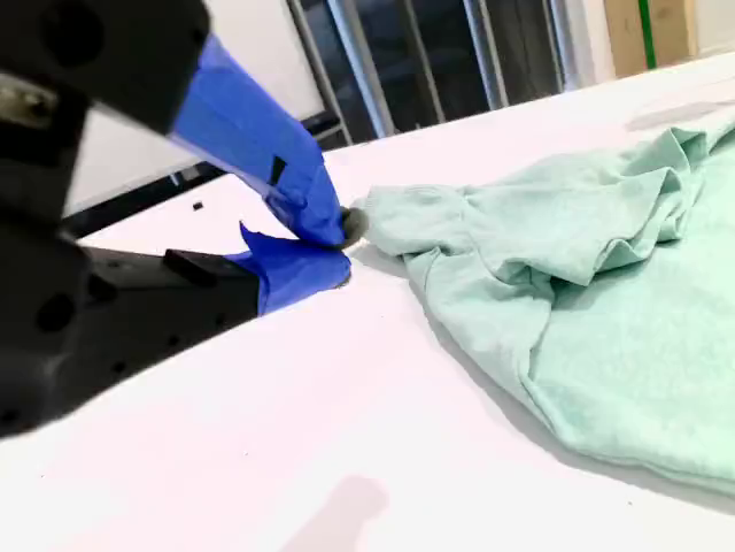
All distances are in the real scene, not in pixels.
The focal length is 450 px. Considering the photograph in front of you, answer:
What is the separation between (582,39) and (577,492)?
5.665ft

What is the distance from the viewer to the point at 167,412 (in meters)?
0.17

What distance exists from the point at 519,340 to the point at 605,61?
1778mm

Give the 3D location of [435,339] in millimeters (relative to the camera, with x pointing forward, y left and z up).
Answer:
(150, -21, -19)

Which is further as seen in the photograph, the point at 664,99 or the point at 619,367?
the point at 664,99

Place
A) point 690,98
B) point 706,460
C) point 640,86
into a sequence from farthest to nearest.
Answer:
point 640,86 → point 690,98 → point 706,460

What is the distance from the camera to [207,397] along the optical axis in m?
0.17

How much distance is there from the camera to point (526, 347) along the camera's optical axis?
11.8cm

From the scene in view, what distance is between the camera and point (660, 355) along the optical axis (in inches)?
4.21

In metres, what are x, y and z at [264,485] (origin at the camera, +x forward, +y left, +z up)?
(0.118, 0.028, -0.053)

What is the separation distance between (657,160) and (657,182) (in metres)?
0.03

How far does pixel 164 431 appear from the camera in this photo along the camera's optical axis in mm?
159

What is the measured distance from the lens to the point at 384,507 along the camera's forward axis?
3.91 inches

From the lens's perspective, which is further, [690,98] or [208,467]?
[690,98]

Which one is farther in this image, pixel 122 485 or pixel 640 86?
pixel 640 86

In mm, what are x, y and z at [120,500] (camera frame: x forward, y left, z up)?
(133, 74, -65)

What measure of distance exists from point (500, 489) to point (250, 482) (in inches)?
2.60

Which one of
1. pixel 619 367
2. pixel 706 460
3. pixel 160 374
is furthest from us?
pixel 160 374

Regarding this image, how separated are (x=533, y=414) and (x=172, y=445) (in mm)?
115

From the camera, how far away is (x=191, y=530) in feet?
0.37

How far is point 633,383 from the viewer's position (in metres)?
0.10

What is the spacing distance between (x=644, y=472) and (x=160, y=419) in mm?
155

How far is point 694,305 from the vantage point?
11.8cm
